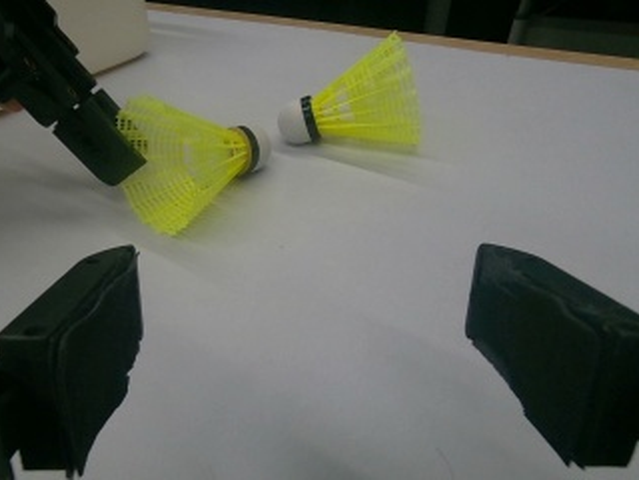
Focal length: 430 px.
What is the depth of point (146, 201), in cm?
21.8
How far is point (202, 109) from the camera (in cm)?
32.2
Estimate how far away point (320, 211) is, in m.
0.220
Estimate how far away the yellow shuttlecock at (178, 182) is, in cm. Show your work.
Physical size ≈ 5.8 cm
Edge pixels: (164, 233), (198, 118)
Size in the image = sqrt((198 - 164)^2 + (233 - 118)^2) = 120 px
Distance = focal length * physical size / size in the image = 430 * 5.8 / 120 = 20.8 cm
